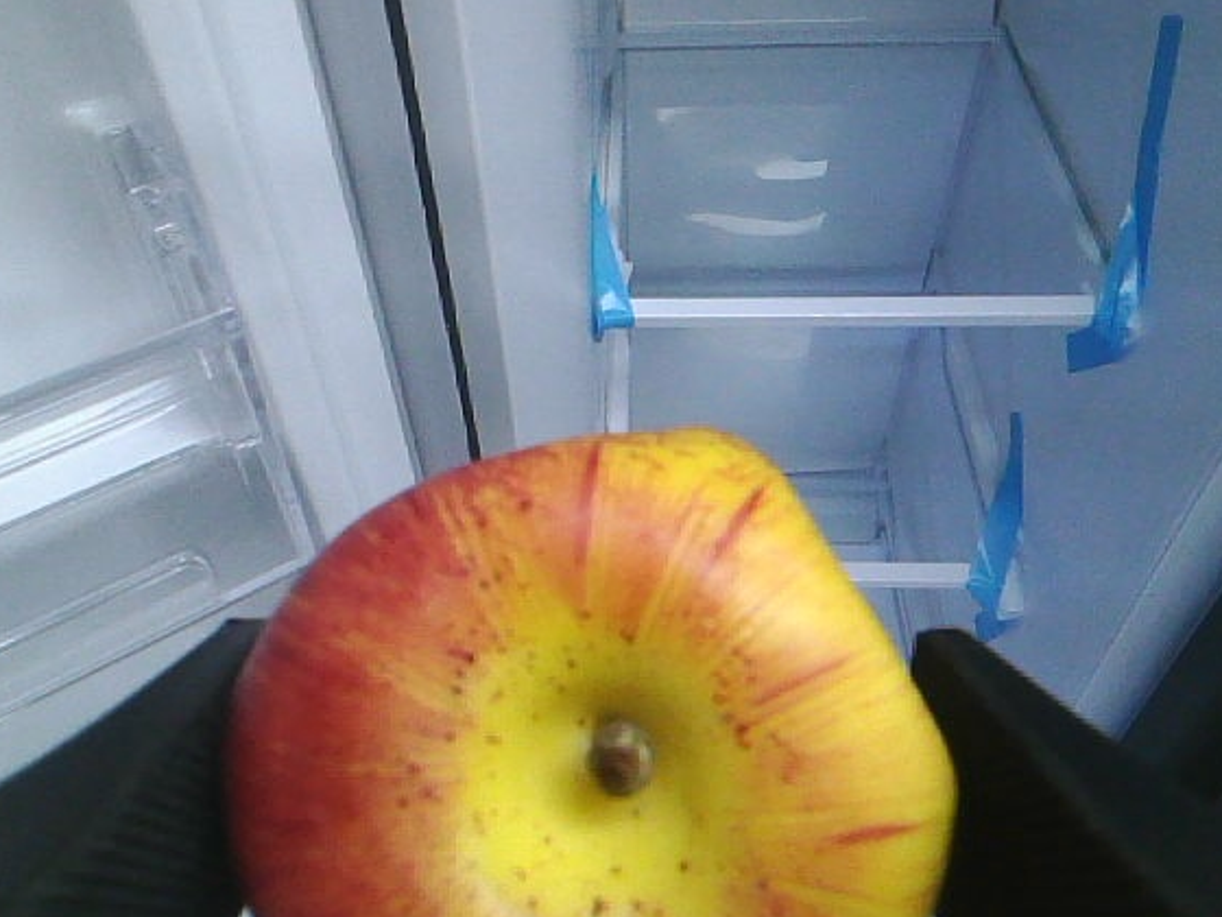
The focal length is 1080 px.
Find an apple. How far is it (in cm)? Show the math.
Position in the image: (594, 708)
Opposite edges: (234, 710), (926, 710)
Size in the image = 926 - 234 = 692 px
Actual size ≈ 6.1 cm
Depth = focal length * actual size / size in the image = 1080 * 6.1 / 692 = 9.5 cm
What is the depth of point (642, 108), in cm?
87.6
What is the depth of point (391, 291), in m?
0.35
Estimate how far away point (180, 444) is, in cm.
29.6
